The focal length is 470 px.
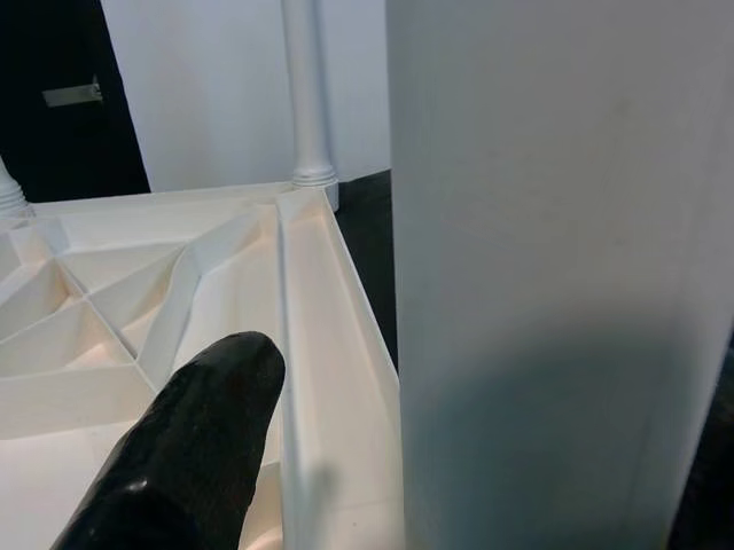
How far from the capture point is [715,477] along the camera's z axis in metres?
0.059

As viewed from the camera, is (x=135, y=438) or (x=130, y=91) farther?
(x=130, y=91)

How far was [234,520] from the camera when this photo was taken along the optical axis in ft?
0.239

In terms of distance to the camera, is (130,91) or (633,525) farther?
(130,91)

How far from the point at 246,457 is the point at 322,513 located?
75mm

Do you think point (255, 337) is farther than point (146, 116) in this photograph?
No

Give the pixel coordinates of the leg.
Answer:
(551,264)

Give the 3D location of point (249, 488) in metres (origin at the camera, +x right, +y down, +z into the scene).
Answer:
(-0.020, 0.038, 0.081)

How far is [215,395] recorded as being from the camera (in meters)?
0.072

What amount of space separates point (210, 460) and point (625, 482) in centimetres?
5.9

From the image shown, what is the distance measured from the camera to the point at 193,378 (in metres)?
0.073

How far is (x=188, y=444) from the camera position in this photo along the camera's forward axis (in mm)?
66

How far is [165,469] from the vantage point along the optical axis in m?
0.061

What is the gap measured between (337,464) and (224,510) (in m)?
0.092

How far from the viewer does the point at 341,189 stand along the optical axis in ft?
1.839

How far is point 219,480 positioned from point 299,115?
17.52 inches

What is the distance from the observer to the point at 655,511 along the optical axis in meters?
0.066

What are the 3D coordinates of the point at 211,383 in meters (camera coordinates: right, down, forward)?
(-0.024, 0.018, 0.073)
